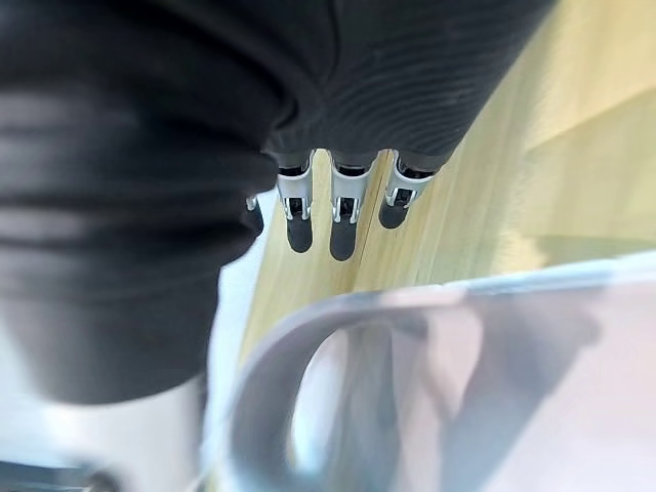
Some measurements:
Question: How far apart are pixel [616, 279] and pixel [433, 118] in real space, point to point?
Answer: 11.0 cm

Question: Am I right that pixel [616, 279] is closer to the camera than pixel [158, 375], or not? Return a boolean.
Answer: false

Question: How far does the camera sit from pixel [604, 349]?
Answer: 11.7 cm

